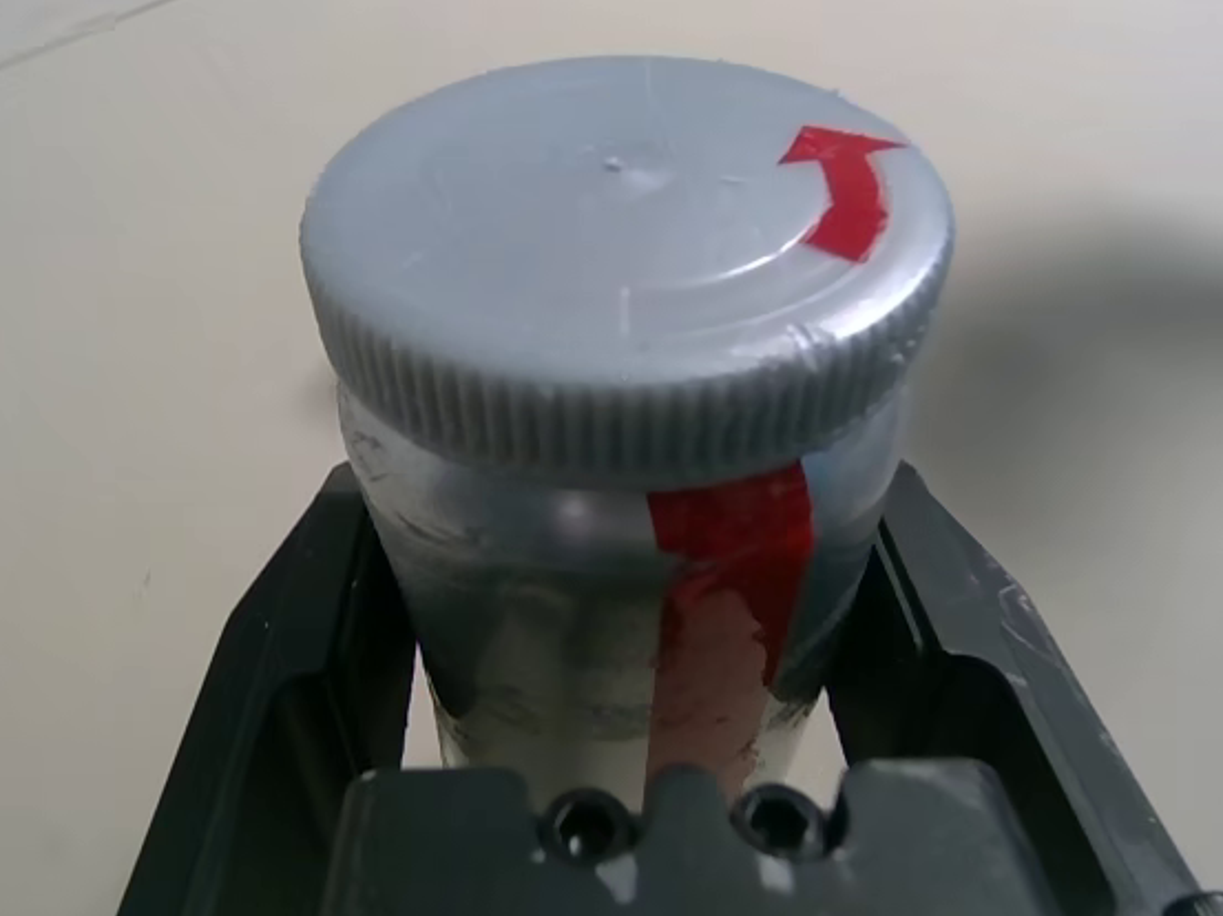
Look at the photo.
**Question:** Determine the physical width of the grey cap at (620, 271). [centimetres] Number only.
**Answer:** 4.7

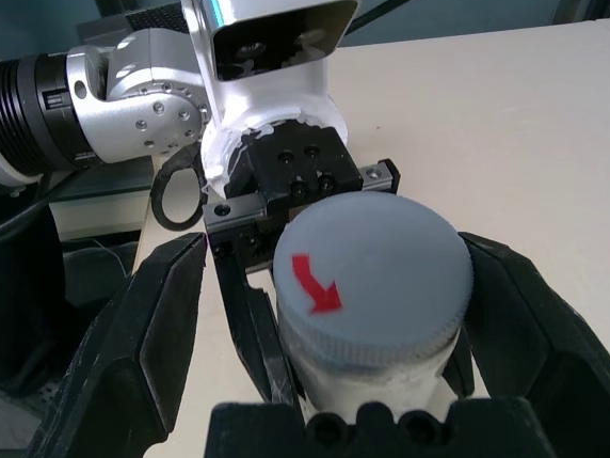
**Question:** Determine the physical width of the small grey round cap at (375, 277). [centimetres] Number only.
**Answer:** 5.0

